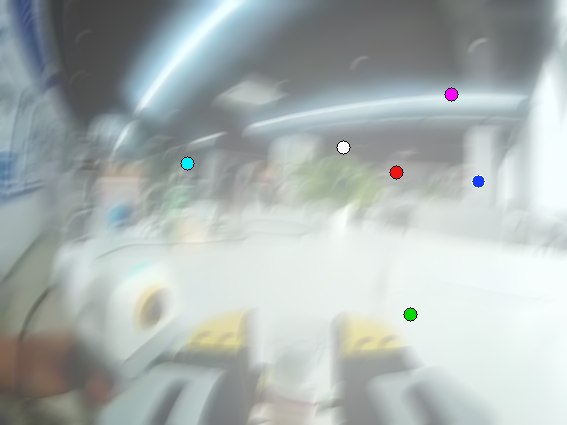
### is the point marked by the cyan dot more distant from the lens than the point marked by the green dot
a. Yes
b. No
a

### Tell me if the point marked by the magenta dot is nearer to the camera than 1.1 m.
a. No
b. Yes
a

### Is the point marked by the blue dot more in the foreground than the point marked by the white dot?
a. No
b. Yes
b

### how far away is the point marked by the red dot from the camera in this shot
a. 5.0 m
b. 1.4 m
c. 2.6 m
a

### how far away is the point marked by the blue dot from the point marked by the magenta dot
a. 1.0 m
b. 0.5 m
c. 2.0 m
c

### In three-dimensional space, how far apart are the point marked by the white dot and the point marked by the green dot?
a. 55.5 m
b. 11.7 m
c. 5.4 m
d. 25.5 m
c

